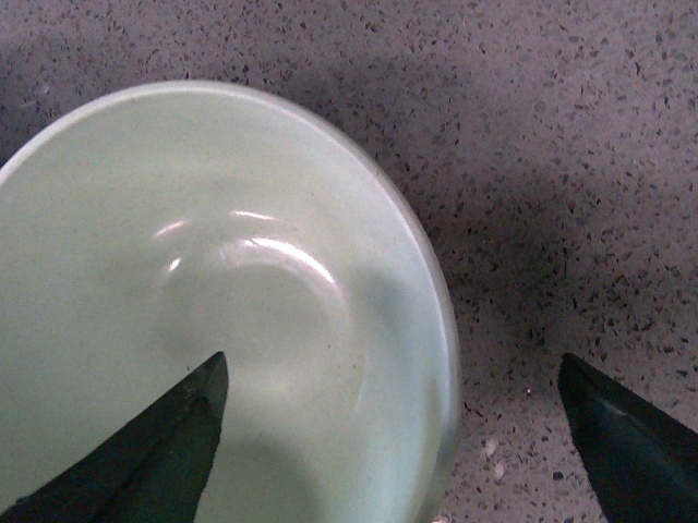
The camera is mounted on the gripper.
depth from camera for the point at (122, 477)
~6.2 centimetres
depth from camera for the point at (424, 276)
~8.4 centimetres
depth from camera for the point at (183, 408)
~7.9 centimetres
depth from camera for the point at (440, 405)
~8.3 centimetres
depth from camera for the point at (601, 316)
~13.1 centimetres
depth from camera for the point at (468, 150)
~14.2 centimetres
